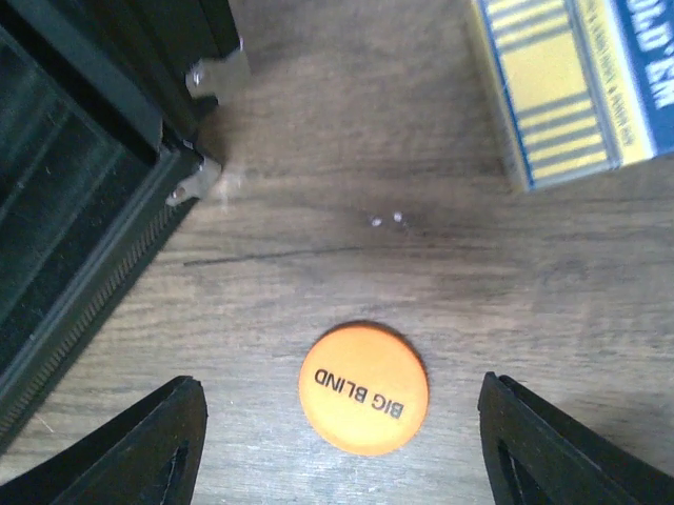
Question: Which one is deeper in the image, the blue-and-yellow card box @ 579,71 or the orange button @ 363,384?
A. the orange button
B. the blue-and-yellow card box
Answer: A. the orange button

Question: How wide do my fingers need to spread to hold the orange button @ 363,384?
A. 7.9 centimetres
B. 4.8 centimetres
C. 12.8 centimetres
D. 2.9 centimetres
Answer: B. 4.8 centimetres

